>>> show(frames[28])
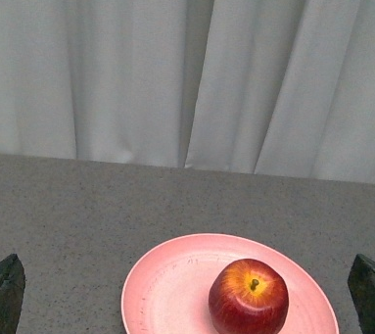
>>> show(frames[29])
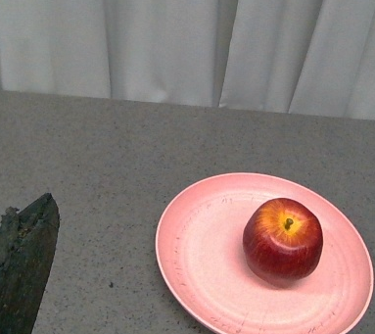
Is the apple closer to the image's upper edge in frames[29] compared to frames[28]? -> yes
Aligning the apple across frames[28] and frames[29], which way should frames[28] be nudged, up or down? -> up
